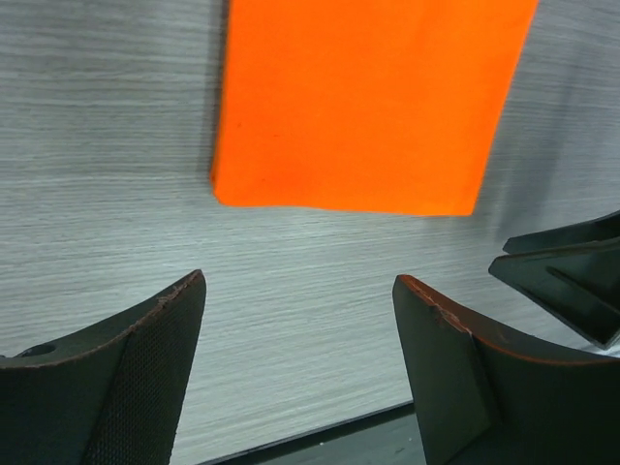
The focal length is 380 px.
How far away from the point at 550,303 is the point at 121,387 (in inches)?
10.24

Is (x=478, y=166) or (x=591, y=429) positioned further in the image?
(x=478, y=166)

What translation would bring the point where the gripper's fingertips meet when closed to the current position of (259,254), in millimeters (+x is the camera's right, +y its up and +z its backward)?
(-29, 6, -93)

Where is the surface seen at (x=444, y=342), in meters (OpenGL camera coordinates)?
(0.034, -0.028, -0.097)

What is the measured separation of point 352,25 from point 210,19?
72 mm

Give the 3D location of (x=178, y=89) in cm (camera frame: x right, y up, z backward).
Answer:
(-6.6, 7.2, -18.9)

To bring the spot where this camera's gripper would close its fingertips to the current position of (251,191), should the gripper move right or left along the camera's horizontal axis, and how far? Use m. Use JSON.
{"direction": "left", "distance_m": 0.029}

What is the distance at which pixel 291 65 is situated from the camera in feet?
0.635

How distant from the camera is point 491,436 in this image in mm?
74

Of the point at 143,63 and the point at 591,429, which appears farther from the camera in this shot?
the point at 143,63

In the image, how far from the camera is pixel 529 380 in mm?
61

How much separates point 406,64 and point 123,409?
0.711ft

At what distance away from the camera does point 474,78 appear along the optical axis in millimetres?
241

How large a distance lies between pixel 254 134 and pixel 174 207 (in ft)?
0.198

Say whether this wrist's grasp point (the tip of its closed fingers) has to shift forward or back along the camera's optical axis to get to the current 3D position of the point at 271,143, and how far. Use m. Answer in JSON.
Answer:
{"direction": "forward", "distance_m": 0.054}

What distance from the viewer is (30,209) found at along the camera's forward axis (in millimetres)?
182

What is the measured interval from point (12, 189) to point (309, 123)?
148 millimetres

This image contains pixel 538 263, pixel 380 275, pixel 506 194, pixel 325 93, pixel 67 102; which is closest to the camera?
pixel 67 102

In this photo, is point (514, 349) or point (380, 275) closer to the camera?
point (514, 349)

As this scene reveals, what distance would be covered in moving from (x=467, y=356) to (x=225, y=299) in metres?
0.185

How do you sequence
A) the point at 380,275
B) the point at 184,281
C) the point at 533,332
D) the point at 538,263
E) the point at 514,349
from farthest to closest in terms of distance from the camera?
the point at 533,332 → the point at 380,275 → the point at 538,263 → the point at 184,281 → the point at 514,349

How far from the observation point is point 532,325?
1.354 feet

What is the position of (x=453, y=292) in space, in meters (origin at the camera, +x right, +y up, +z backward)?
(0.126, -0.051, -0.336)

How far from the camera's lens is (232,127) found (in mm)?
192

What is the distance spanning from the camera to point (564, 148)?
32.5 cm

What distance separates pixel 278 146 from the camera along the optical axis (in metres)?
0.205

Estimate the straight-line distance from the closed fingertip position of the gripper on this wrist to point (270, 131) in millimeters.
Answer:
91
